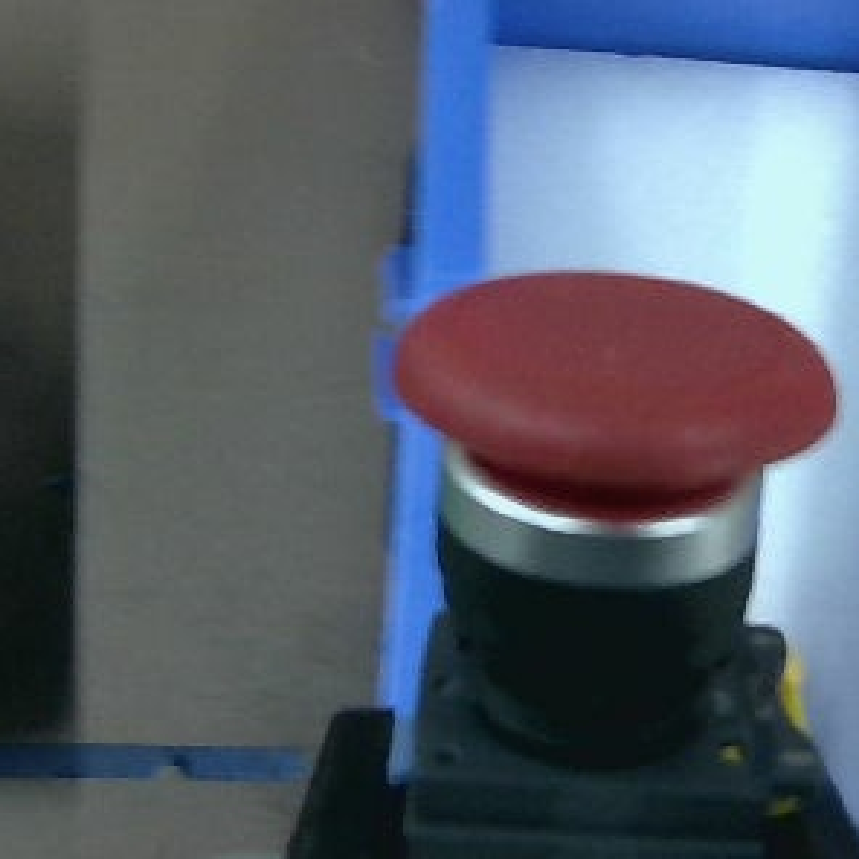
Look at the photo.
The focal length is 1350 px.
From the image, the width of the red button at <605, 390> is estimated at 4 cm.
